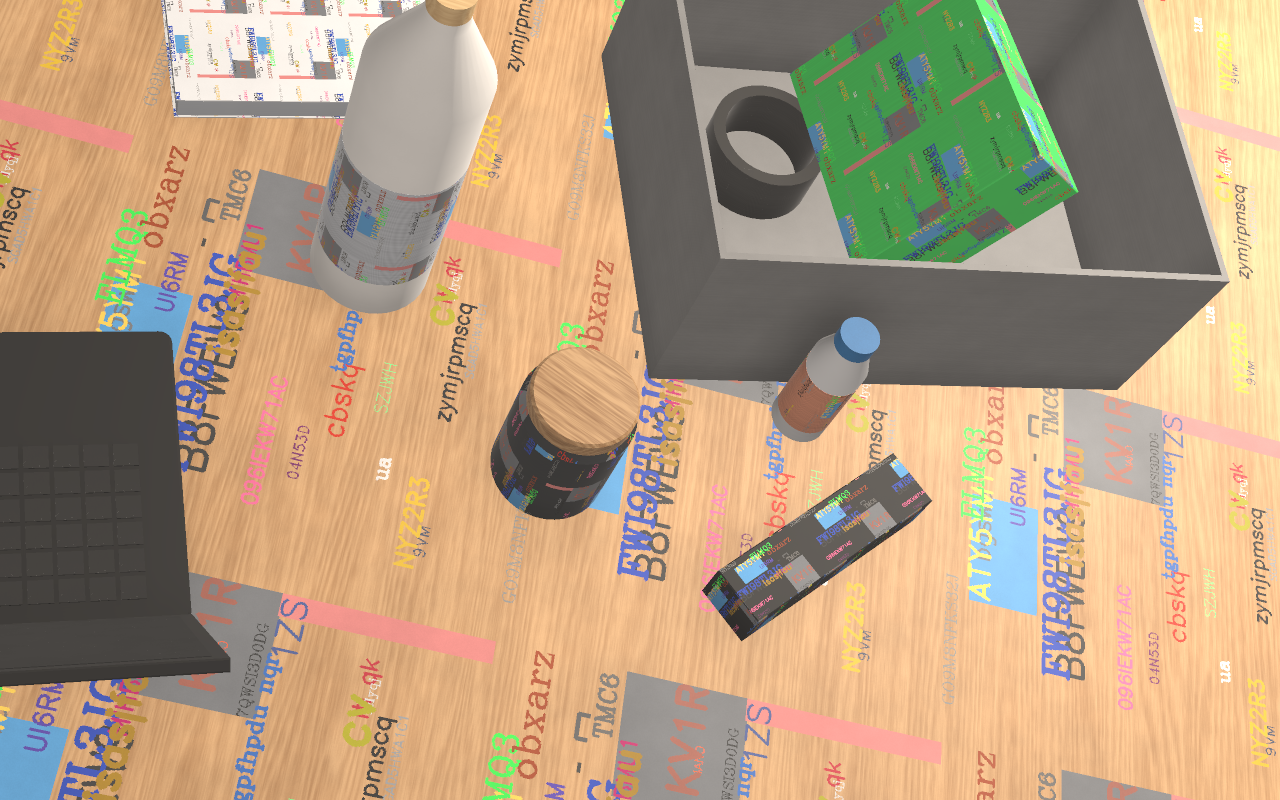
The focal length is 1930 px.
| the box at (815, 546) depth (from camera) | 137 centimetres |
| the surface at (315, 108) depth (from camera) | 146 centimetres |
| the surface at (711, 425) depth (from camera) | 144 centimetres |
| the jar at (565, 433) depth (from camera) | 127 centimetres |
